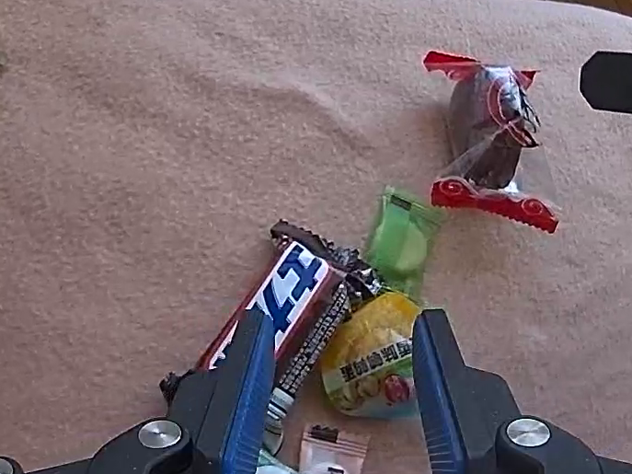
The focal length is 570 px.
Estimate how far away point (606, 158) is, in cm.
26.6
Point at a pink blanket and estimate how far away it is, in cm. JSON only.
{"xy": [178, 107], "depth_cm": 20.8}
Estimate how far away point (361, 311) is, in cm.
18.5
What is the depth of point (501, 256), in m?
0.222
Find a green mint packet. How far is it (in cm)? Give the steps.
Location: (402, 231)
Opposite edges: (369, 234), (428, 251)
Size in pixels = sqrt((428 - 369)^2 + (251 - 234)^2) = 61 px
Physical size ≈ 2.3 cm
Depth = focal length * physical size / size in pixels = 570 * 2.3 / 61 = 21.5 cm
